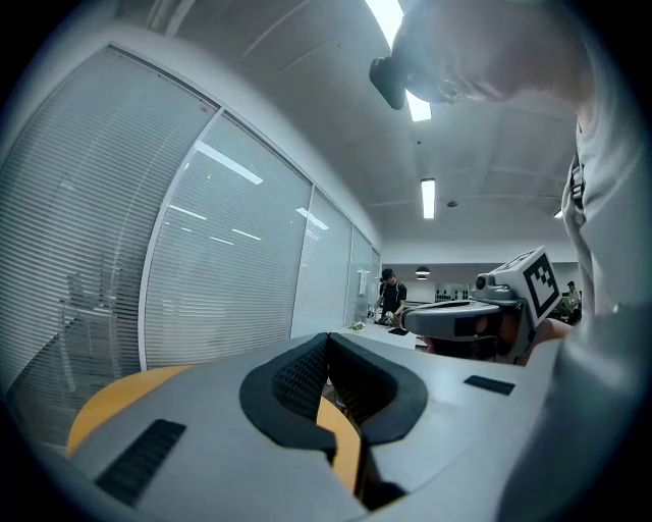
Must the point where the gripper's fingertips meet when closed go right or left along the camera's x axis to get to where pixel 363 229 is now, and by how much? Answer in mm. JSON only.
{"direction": "right", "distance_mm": 708}

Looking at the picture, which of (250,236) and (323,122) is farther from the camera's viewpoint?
(323,122)

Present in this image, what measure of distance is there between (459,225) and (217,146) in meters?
4.987

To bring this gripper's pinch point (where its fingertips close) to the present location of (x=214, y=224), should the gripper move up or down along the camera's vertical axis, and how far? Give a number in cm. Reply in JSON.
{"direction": "up", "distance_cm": 28.7}

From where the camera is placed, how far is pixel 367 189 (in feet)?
10.407

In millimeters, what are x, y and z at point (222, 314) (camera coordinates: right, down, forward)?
(-676, 344, 862)

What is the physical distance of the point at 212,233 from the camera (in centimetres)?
82.8

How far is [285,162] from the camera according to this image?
1333 millimetres

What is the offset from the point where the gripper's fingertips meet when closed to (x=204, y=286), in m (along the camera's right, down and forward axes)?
(-0.745, 0.100, 0.669)

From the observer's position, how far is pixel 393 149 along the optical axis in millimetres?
2220

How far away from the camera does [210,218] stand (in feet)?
2.662

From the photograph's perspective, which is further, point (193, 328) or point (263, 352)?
point (193, 328)

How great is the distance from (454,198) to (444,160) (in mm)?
1212

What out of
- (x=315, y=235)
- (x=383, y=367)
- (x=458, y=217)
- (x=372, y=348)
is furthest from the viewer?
(x=458, y=217)

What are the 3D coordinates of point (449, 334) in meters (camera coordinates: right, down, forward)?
(0.113, 0.067, 0.111)

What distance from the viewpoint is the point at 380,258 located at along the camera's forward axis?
4.067 metres

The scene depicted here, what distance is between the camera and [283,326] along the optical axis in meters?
1.295

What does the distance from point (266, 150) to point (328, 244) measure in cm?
122.9

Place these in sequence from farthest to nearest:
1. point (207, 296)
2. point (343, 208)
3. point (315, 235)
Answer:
point (343, 208) > point (315, 235) > point (207, 296)

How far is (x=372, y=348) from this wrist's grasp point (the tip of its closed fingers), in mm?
34

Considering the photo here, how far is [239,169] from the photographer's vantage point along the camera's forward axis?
3.126 feet

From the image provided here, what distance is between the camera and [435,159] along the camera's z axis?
2.191 meters

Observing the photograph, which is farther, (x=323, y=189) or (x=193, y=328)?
(x=323, y=189)

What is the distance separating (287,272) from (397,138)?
270.5cm

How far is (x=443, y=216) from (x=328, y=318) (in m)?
4.027

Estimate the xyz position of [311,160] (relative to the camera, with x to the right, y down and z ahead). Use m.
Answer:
(-0.184, -1.206, 1.638)

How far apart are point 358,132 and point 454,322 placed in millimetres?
2893
